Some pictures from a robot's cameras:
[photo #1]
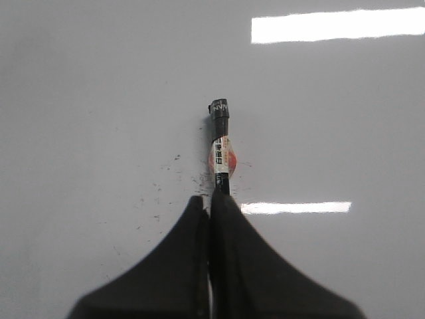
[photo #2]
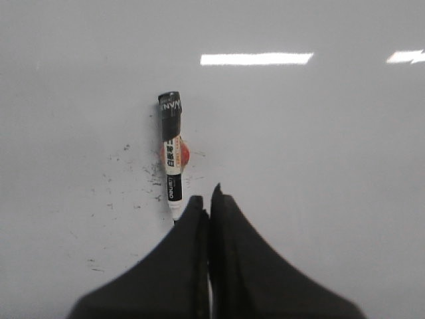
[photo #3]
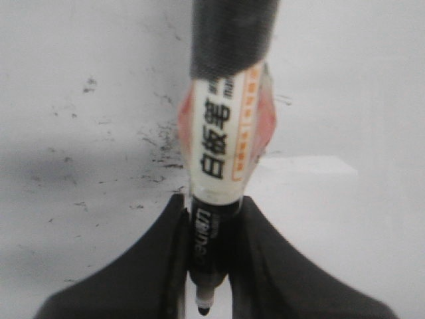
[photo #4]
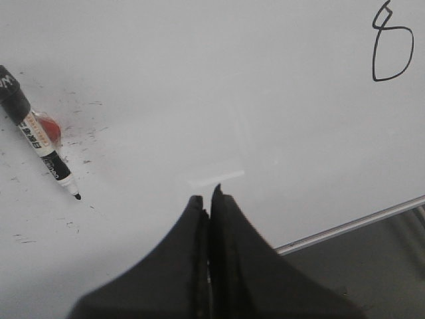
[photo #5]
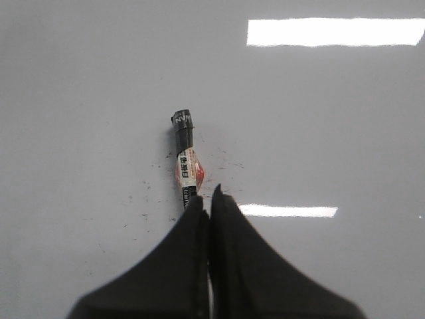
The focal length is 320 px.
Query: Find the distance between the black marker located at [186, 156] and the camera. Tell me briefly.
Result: 324mm.
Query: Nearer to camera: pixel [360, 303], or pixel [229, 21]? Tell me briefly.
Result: pixel [360, 303]
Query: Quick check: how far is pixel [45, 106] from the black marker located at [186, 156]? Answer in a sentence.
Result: I get 170mm.
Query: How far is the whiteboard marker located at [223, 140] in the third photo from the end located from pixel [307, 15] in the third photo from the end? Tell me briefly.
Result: Around 59mm.
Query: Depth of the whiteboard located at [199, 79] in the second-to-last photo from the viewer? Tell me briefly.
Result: Approximately 332mm.
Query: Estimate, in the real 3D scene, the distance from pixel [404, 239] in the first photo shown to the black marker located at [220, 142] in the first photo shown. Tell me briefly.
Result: Roughly 210mm.
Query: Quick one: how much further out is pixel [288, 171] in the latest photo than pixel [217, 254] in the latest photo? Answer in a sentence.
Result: That's about 251mm.
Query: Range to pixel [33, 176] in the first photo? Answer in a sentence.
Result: That's 350mm.
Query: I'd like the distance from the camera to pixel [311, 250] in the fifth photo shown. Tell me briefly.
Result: About 331mm from the camera.
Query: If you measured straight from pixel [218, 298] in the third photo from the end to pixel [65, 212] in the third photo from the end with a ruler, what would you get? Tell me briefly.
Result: Roughly 94mm in a straight line.
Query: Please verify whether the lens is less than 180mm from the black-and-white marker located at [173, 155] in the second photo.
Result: no
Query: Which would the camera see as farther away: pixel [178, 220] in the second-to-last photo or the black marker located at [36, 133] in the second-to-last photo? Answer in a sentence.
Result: The black marker located at [36, 133] in the second-to-last photo lies farther out.
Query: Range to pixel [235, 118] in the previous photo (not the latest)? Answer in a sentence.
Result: That's 363mm.
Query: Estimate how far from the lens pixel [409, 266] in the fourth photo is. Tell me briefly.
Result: Estimated at 1117mm.
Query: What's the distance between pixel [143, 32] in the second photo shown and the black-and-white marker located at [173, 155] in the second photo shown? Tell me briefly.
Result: Looks like 119mm.
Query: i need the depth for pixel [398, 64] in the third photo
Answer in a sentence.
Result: It's 126mm away.
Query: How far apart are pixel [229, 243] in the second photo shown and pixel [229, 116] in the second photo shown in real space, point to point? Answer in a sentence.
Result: It's about 256mm.
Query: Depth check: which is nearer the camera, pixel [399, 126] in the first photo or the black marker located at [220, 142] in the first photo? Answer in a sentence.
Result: That would be the black marker located at [220, 142] in the first photo.
